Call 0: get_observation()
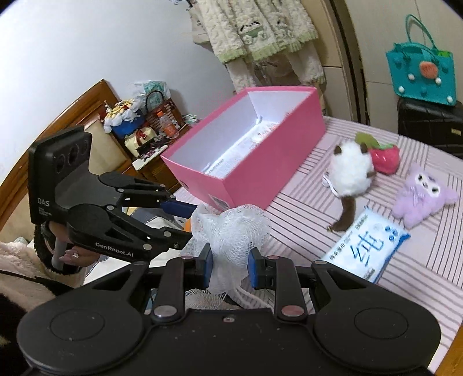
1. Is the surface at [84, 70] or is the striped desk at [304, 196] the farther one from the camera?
the surface at [84, 70]
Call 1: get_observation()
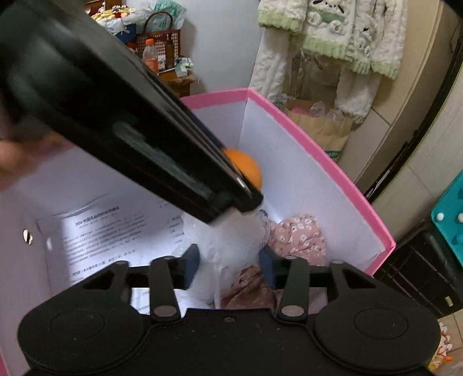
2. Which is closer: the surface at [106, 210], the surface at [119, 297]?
the surface at [119, 297]
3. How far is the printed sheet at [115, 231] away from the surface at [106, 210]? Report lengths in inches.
1.2 inches
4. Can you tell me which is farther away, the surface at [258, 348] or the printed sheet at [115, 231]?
the printed sheet at [115, 231]
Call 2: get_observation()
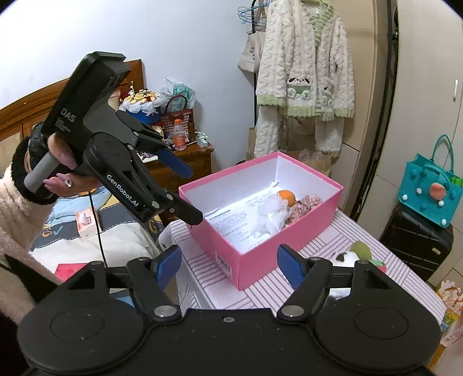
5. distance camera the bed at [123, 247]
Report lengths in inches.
27.2 inches
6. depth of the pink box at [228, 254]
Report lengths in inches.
12.1 inches
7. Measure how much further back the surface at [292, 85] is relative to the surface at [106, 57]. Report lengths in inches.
27.8 inches
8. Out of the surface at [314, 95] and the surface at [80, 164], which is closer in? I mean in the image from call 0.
the surface at [80, 164]
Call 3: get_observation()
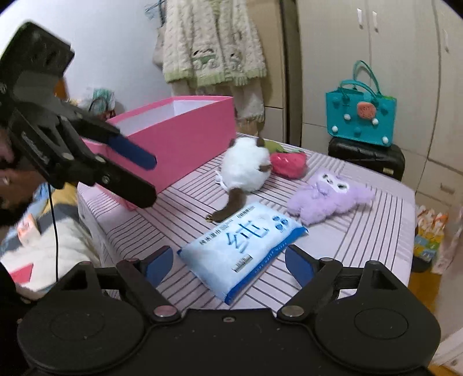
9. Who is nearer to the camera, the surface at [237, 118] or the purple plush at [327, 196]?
the purple plush at [327, 196]
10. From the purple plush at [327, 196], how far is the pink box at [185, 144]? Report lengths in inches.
9.2 inches
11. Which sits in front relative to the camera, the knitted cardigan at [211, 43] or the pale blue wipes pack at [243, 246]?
the pale blue wipes pack
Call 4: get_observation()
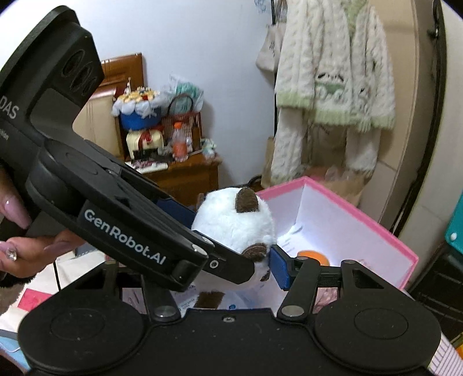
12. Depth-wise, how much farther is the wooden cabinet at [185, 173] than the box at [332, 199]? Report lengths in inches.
25.9 inches
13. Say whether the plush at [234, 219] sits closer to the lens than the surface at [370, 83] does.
yes
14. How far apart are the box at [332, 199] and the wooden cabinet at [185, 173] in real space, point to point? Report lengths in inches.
29.3 inches
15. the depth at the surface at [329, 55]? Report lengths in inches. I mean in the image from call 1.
19.1 inches
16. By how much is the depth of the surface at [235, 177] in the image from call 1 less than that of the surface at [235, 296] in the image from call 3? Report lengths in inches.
4.1 inches
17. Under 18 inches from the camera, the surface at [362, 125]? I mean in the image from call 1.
no
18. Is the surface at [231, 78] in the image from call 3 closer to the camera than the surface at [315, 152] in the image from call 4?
yes
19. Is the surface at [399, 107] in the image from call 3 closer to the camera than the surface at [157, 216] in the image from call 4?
no
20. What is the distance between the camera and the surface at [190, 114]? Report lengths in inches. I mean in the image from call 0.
50.5 inches
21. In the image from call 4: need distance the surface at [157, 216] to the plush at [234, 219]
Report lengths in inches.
2.3 inches
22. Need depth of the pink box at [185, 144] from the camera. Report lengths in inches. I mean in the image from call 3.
13.5 inches
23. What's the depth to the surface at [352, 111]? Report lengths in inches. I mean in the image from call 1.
30.7 inches
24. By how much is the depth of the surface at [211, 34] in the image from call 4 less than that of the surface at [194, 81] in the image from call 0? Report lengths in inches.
16.3 inches
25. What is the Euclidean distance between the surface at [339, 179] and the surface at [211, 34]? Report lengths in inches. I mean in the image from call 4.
39.0 inches
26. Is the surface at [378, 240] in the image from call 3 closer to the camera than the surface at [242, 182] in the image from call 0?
yes
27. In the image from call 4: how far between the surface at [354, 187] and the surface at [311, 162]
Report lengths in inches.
18.2 inches
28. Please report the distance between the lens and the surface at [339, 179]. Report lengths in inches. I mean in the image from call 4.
35.0 inches
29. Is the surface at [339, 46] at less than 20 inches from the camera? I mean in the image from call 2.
no
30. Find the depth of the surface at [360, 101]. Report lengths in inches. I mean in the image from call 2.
36.8 inches
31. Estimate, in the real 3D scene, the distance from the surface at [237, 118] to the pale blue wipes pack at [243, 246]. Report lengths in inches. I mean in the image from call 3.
46.0 inches
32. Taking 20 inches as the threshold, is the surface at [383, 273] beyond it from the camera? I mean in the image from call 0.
no
